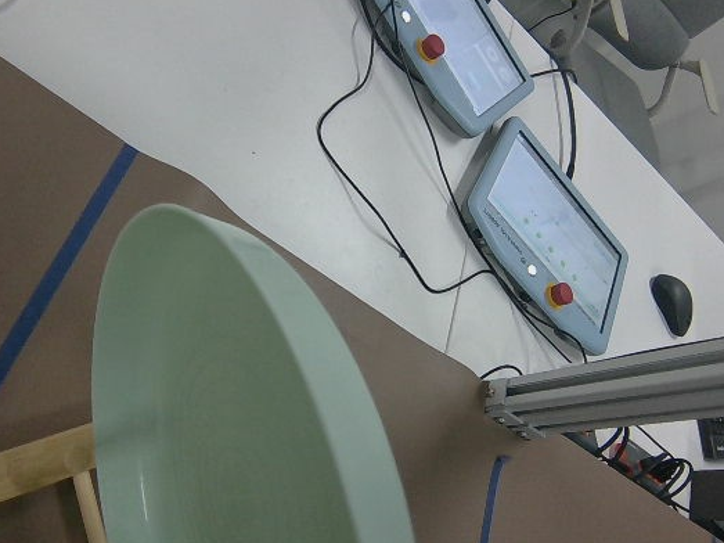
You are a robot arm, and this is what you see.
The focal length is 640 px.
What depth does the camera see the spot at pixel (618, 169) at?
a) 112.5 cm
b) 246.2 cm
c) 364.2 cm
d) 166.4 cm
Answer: a) 112.5 cm
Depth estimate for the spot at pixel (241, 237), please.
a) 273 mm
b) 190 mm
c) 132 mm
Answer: b) 190 mm
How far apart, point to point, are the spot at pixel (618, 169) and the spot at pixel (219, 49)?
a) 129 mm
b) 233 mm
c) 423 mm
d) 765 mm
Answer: d) 765 mm
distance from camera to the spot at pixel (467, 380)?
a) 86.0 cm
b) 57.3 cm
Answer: b) 57.3 cm
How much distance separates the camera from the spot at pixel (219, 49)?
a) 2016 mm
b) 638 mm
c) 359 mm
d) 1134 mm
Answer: b) 638 mm
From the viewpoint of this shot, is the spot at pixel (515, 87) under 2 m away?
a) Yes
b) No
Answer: a) Yes
